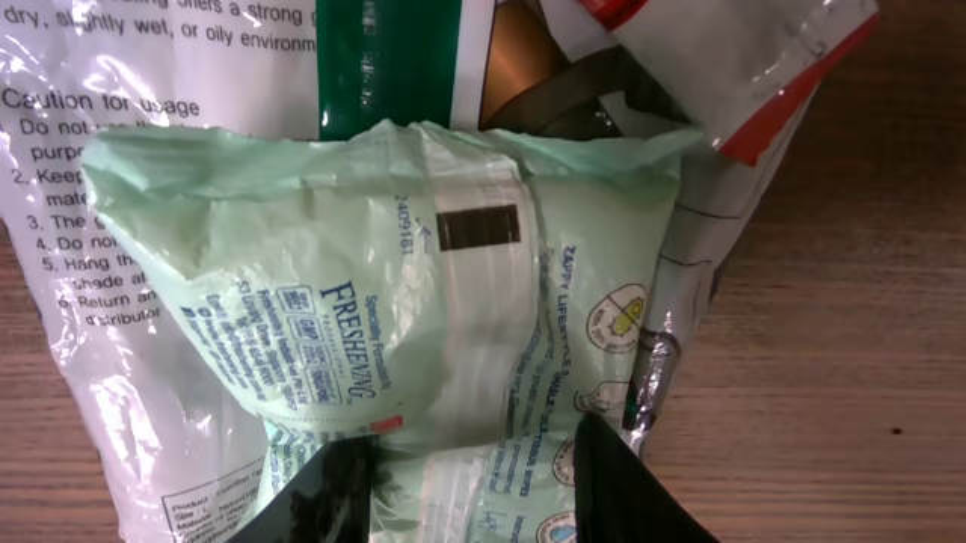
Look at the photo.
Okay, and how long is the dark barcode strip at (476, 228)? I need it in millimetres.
It measures roughly 10 millimetres.
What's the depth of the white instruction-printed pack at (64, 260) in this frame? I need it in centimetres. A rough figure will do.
Somewhere near 8 centimetres.
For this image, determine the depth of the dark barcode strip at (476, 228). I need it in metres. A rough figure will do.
About 0.06 metres from the camera.
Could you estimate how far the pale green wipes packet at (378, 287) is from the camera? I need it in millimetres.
The camera is 62 millimetres from the pale green wipes packet at (378, 287).
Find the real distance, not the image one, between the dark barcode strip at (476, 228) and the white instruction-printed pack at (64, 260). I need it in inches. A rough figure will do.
Somewhere around 3 inches.
